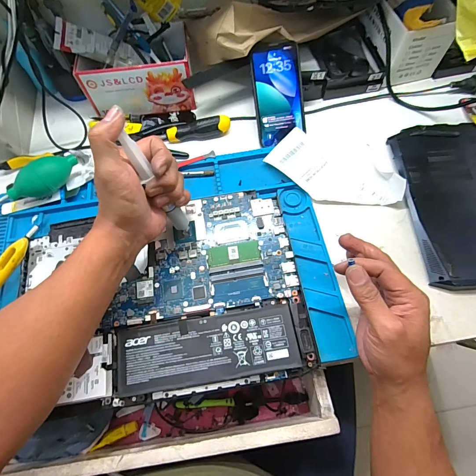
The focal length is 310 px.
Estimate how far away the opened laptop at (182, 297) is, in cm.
39.1
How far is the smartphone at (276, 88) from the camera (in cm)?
47.4
